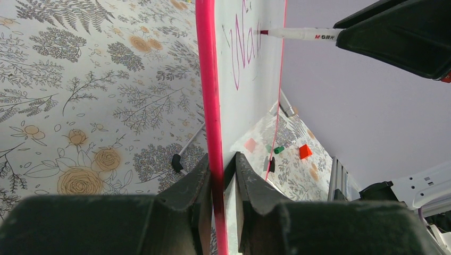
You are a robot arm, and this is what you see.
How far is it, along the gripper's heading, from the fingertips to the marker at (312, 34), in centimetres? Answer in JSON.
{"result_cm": 9}
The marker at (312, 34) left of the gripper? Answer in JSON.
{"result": false}
